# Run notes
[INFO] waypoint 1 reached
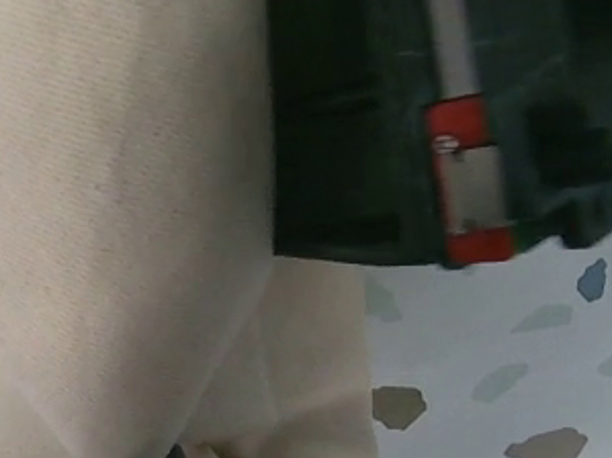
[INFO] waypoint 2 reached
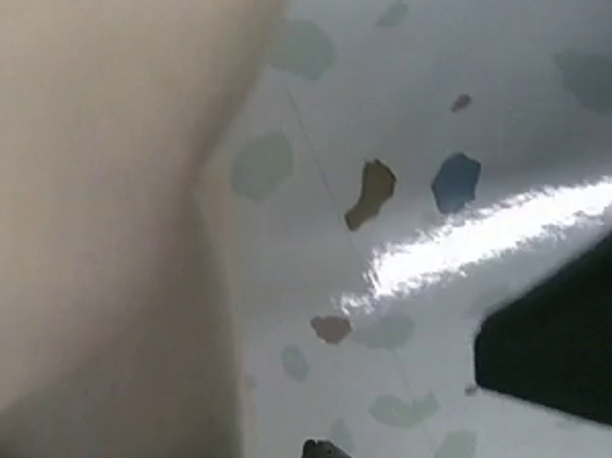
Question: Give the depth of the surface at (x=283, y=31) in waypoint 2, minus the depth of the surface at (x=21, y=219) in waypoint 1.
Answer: 0.092m

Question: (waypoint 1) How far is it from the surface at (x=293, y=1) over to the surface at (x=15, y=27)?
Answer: ~0.039m

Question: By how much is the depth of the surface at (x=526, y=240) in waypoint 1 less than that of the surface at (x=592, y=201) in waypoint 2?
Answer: 0.120m

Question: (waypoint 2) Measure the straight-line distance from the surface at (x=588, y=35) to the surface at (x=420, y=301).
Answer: ~0.077m

